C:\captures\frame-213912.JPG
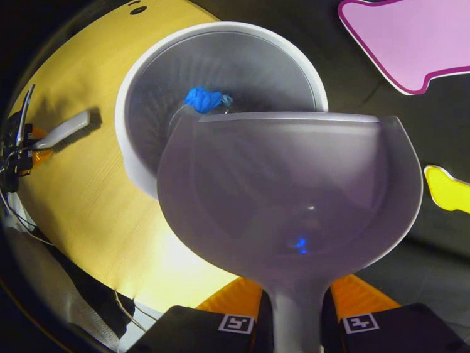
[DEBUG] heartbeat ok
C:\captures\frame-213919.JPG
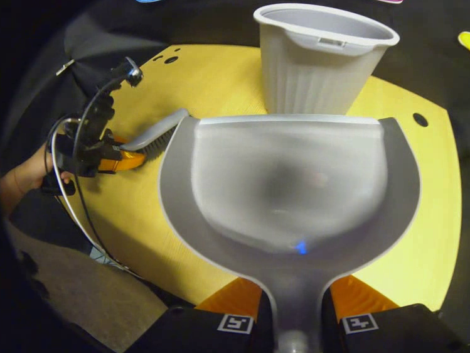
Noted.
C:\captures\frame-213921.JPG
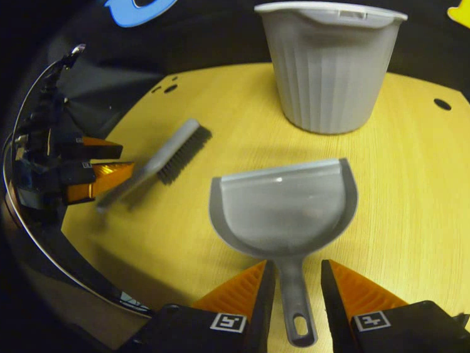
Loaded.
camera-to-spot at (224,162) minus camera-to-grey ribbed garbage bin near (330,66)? ~16.7 centimeters.
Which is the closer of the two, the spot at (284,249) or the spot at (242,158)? The spot at (284,249).
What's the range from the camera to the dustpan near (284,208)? ~26.8 centimeters.
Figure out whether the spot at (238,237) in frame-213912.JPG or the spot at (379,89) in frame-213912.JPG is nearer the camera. The spot at (238,237) in frame-213912.JPG.
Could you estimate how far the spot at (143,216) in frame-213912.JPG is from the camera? ~40.1 centimeters.
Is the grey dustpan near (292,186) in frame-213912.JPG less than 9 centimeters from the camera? No.
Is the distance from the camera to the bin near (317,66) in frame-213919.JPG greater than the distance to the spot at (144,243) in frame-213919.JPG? No.
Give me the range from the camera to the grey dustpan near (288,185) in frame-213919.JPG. ~15.9 centimeters.
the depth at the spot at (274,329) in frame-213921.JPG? ~17.5 centimeters.
